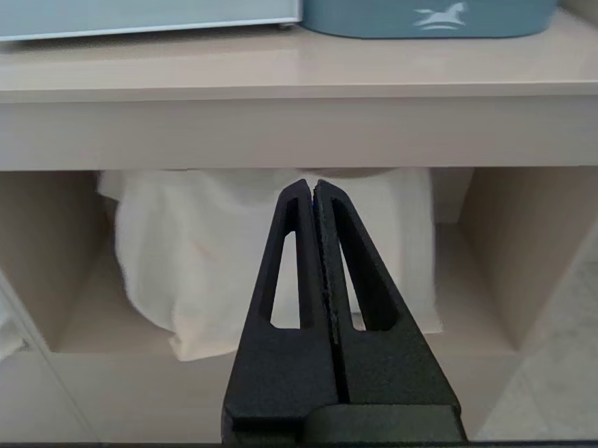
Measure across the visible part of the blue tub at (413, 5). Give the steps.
Physical span ≈ 30.3 cm
Opposite edges: (303, 5), (556, 5)
Span in the image = 556 − 303 = 253 px
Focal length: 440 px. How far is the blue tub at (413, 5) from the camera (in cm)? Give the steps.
Depth = focal length × physical span / span in the image = 440 × 30.3 / 253 = 52.7 cm
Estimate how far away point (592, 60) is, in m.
0.473
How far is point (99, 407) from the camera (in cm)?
89.5
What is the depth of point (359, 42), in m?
0.529
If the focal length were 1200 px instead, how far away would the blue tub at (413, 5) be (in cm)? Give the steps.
Depth = focal length × physical span / span in the image = 1200 × 30.3 / 253 = 143.7 cm
